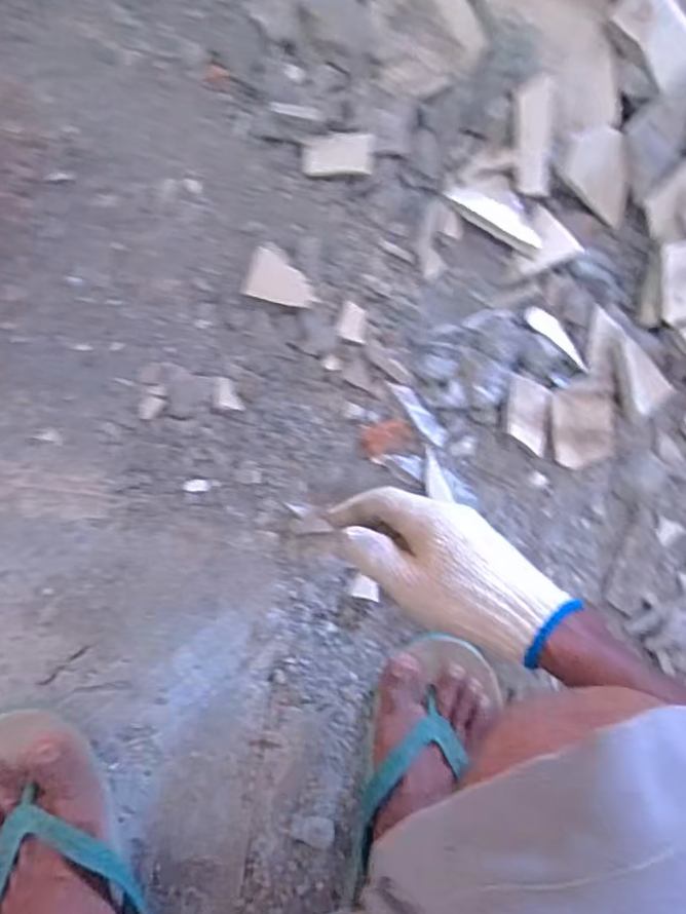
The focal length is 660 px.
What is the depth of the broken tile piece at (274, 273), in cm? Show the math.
Edges: (245, 279), (316, 298)
True size ≈ 6.1 cm
Size in the image = sqrt((316 - 245)^2 + (298 - 279)^2) = 73 px
Depth = focal length * true size / size in the image = 660 * 6.1 / 73 = 55.2 cm
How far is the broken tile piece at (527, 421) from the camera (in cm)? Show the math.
Edges: (515, 373), (542, 457)
True size ≈ 7.9 cm
Size in the image = sqrt((542 - 515)^2 + (457 - 373)^2) = 88 px
Depth = focal length * true size / size in the image = 660 * 7.9 / 88 = 59.2 cm
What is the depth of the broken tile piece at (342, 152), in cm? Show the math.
Edges: (302, 155), (374, 155)
True size ≈ 6.3 cm
Size in the image = 374 - 302 = 72 px
Depth = focal length * true size / size in the image = 660 * 6.3 / 72 = 57.8 cm
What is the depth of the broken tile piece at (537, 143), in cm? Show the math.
Edges: (537, 75), (532, 197)
True size ≈ 10.5 cm
Size in the image = sqrt((537 - 532)^2 + (197 - 75)^2) = 122 px
Depth = focal length * true size / size in the image = 660 * 10.5 / 122 = 56.8 cm
